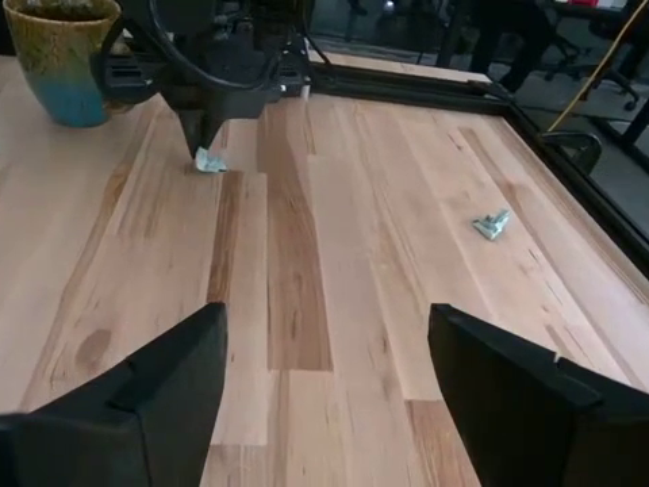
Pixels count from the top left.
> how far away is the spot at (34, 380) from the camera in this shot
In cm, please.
Its depth is about 23.9 centimeters.
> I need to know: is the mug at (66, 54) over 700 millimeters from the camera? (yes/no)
no
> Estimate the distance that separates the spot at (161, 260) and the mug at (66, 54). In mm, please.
About 219 millimeters, straight-line.
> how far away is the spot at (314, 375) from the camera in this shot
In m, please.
Depth: 0.281 meters.
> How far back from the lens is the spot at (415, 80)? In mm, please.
695 millimeters from the camera.
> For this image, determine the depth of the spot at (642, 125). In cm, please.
I'd say 296.9 centimeters.
